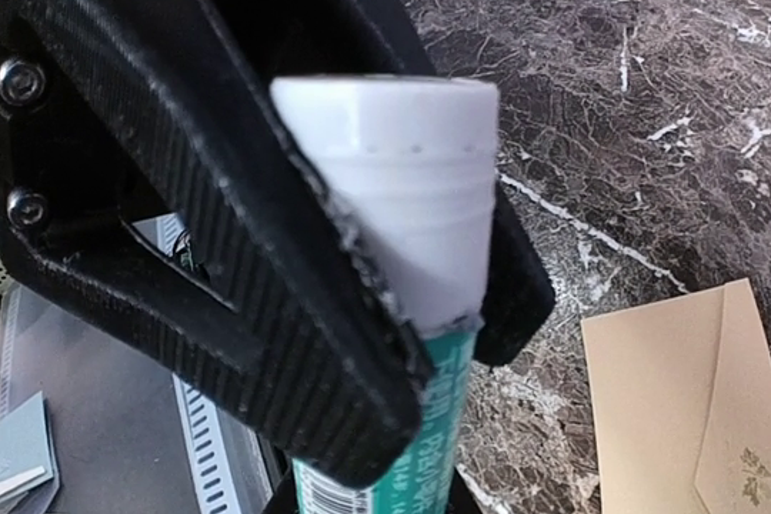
To line up with the envelope at (694, 457), the gripper must shift right.
Projected onto the approach axis, the distance from the fingertips to the envelope at (694, 457) comes to 7 cm.
The horizontal and vertical correction to target the teal-and-white glue stick at (403, 147) is 0 cm right and 8 cm up.
